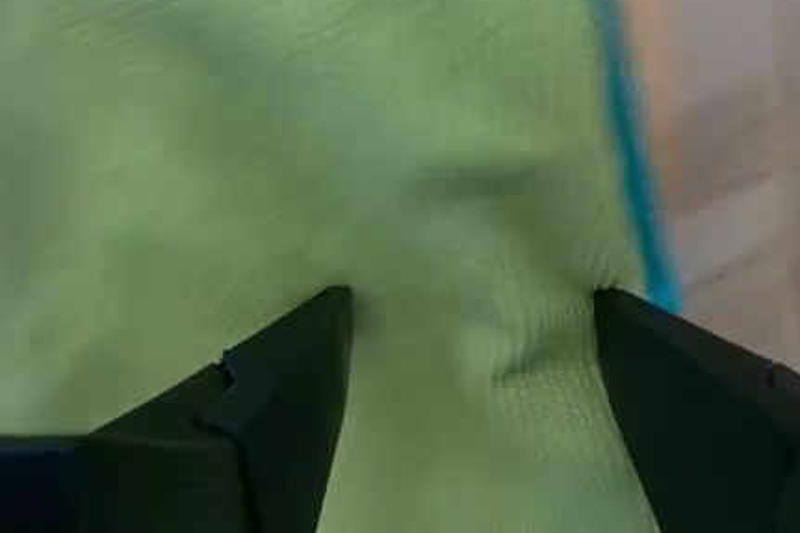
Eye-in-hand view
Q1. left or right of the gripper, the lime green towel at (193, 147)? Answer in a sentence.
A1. To line up with the lime green towel at (193, 147), the gripper must shift left.

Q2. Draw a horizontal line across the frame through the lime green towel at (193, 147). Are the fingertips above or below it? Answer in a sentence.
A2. The fingertips appear below the lime green towel at (193, 147) in the frame.

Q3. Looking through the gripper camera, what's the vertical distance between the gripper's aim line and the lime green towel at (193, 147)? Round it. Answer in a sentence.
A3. According to the wrist camera, the lime green towel at (193, 147) sits relative to the claw's center line at 1 inch up.

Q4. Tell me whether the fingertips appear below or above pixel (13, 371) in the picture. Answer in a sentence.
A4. In the picture, the fingertips are above pixel (13, 371).

